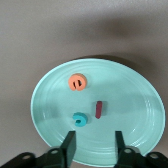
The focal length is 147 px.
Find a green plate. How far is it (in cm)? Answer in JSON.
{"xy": [144, 104], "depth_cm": 21.2}
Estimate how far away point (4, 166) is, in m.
0.098
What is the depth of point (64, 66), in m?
0.184
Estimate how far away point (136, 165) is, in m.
0.103
